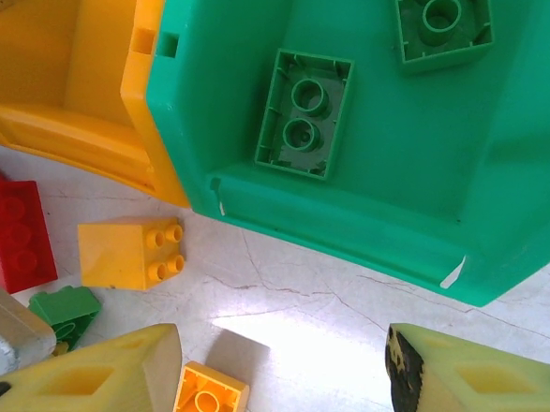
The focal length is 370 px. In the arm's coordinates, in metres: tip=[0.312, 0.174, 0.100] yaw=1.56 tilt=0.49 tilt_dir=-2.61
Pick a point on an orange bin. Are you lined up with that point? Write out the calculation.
Orange bin: at (67, 53)
Going straight down, the gripper lands at: (330, 268)
Gap right in the image: about -0.143 m
Gap up in the image: about 0.116 m
Image right, in the arm's axes = (cos(yaw), sin(yaw)) = (cos(1.56), sin(1.56)) = (0.011, 1.000)
Image up, in the arm's axes = (-sin(yaw), cos(yaw)) = (-1.000, 0.011)
Move = gap right * image right + gap up * image up = -0.143 * (0.011, 1.000) + 0.116 * (-1.000, 0.011) = (-0.118, -0.142) m
Target = tip + move = (0.312, 0.174) + (-0.118, -0.142) = (0.194, 0.032) m
Distance to move = sqrt((-0.118)^2 + (-0.142)^2) = 0.185 m
Lined up (within 0.02 m)? 0.185 >= 0.02, so no
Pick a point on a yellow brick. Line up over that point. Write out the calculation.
Yellow brick: at (129, 253)
Going straight down, the gripper lands at: (330, 268)
Gap right in the image: about -0.091 m
Gap up in the image: about 0.010 m
Image right, in the arm's axes = (cos(yaw), sin(yaw)) = (cos(1.56), sin(1.56)) = (0.011, 1.000)
Image up, in the arm's axes = (-sin(yaw), cos(yaw)) = (-1.000, 0.011)
Move = gap right * image right + gap up * image up = -0.091 * (0.011, 1.000) + 0.010 * (-1.000, 0.011) = (-0.011, -0.091) m
Target = tip + move = (0.312, 0.174) + (-0.011, -0.091) = (0.301, 0.083) m
Distance to move = sqrt((-0.011)^2 + (-0.091)^2) = 0.092 m
Already lined up (within 0.02 m)? 0.092 >= 0.02, so no
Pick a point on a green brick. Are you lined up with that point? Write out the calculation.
Green brick: at (444, 14)
Going straight down, the gripper lands at: (330, 268)
Gap right in the image: about 0.049 m
Gap up in the image: about 0.107 m
Image right, in the arm's axes = (cos(yaw), sin(yaw)) = (cos(1.56), sin(1.56)) = (0.011, 1.000)
Image up, in the arm's axes = (-sin(yaw), cos(yaw)) = (-1.000, 0.011)
Move = gap right * image right + gap up * image up = 0.049 * (0.011, 1.000) + 0.107 * (-1.000, 0.011) = (-0.106, 0.050) m
Target = tip + move = (0.312, 0.174) + (-0.106, 0.050) = (0.206, 0.224) m
Distance to move = sqrt((-0.106)^2 + 0.050^2) = 0.117 m
Lined up (within 0.02 m)? 0.117 >= 0.02, so no
